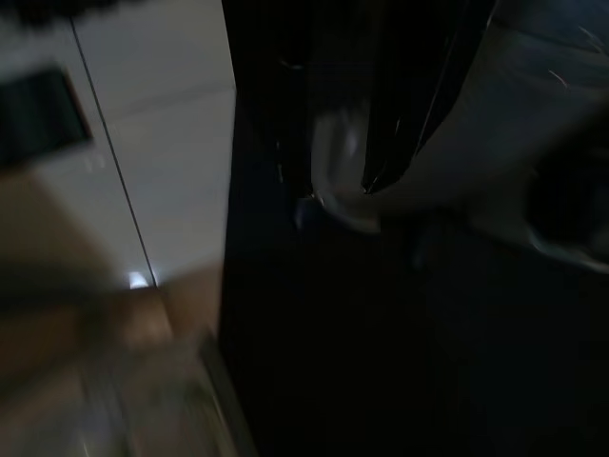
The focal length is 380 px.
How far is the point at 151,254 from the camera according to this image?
0.603 metres
